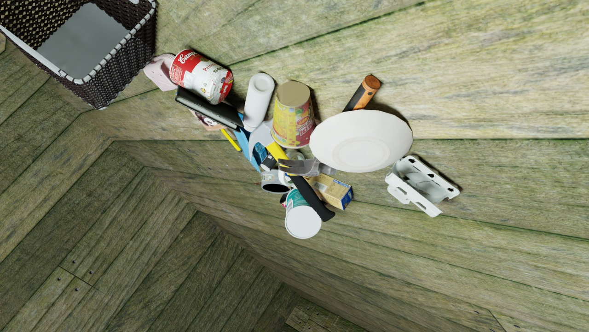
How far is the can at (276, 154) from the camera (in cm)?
113.5
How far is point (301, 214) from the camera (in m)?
1.165
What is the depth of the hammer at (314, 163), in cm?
80.5
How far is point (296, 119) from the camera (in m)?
0.810
